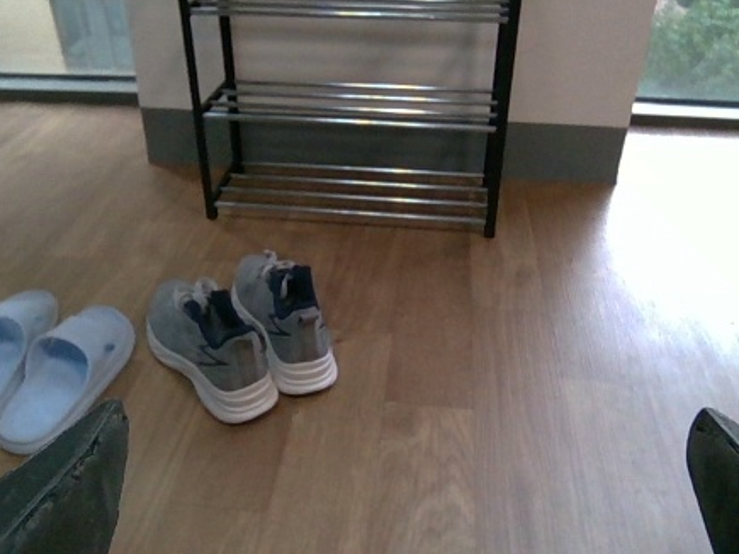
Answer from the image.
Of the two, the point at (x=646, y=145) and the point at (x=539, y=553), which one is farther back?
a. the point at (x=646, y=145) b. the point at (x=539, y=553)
a
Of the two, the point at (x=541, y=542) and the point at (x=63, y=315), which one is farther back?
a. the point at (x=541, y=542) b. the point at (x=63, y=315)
b
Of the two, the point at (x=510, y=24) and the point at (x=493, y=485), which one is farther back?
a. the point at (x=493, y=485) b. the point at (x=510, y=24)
b
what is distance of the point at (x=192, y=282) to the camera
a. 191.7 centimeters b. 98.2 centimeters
b
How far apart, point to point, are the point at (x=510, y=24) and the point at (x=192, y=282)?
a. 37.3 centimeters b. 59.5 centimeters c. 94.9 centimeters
b
